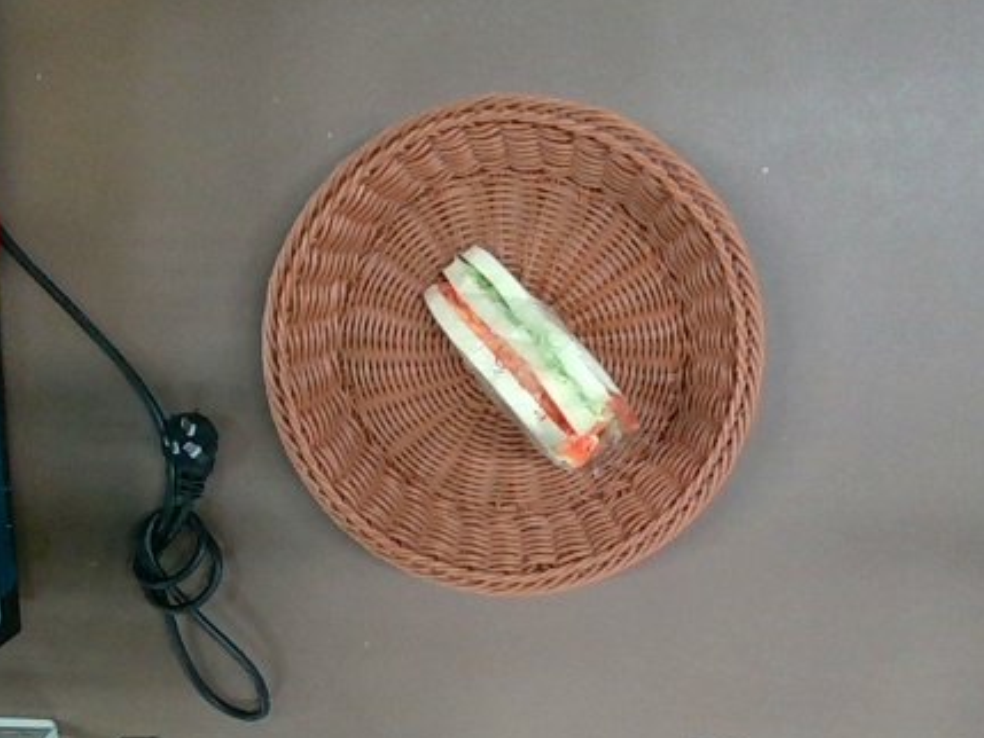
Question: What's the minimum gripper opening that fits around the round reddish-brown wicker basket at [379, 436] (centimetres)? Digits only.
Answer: 29.1

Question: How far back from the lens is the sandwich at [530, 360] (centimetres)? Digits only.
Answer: 47.8

